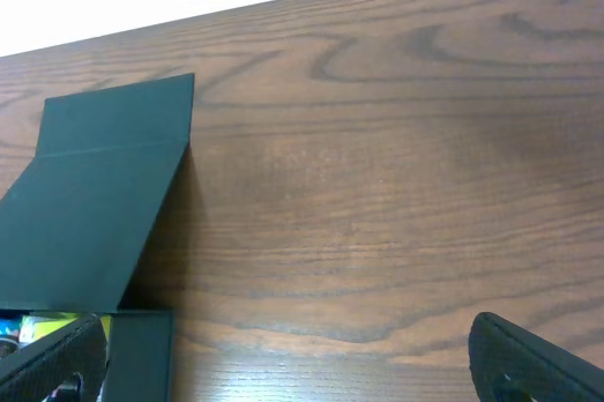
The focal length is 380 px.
Measured against the claw, the lid @ (47, 258) lies left.
Measured along the approach axis, the fingertips are short of the lid @ (47, 258) by 19.3 cm.
